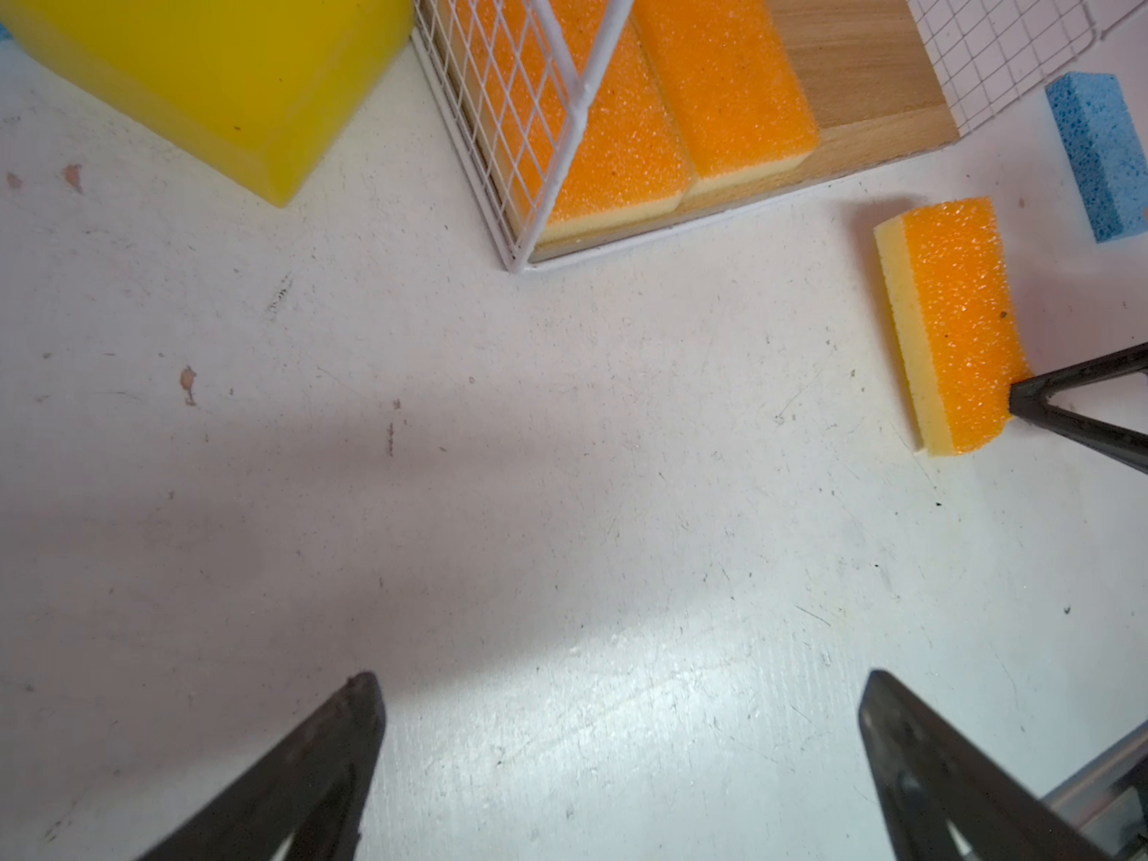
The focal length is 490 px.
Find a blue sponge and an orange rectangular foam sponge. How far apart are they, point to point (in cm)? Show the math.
Blue sponge: at (1110, 167), depth ≈ 36.2 cm
Orange rectangular foam sponge: at (941, 245), depth ≈ 24.5 cm
Offset across the image ≈ 22.6 cm
Depth offset = 36.2 - 24.5 = 11.7 cm
Total distance = √(offset across the image² + depth offset²) = √(22.6² + 11.7²) = 25.4 cm
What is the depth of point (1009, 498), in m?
0.283
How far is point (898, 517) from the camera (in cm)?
24.6
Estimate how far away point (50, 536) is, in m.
0.127
